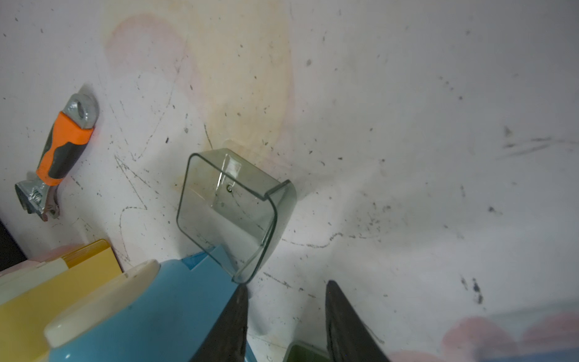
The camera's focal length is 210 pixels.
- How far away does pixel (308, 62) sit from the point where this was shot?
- About 10.1 centimetres from the camera.
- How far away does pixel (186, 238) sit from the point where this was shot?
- About 16.7 centimetres from the camera.
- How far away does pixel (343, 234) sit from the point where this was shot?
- About 11.8 centimetres from the camera.
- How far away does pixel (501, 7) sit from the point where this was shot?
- About 7.4 centimetres from the camera.
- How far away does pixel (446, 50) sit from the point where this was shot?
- About 8.2 centimetres from the camera.
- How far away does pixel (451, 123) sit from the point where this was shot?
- About 8.8 centimetres from the camera.
